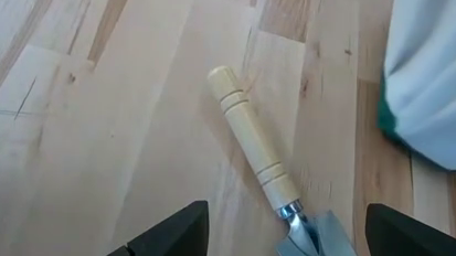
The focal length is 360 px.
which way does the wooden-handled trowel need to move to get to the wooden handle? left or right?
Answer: left
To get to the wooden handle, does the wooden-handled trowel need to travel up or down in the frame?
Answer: up
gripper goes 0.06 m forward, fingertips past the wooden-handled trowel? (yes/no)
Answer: no
